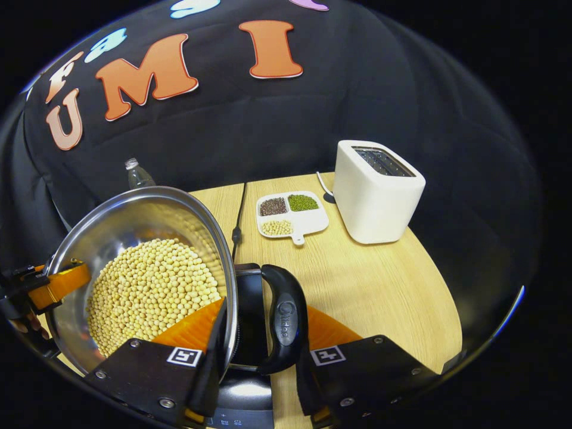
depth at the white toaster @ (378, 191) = 26.0 cm
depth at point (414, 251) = 31.6 cm
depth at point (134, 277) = 16.4 cm
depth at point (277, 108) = 50.1 cm
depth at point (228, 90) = 43.7 cm
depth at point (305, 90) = 47.0 cm
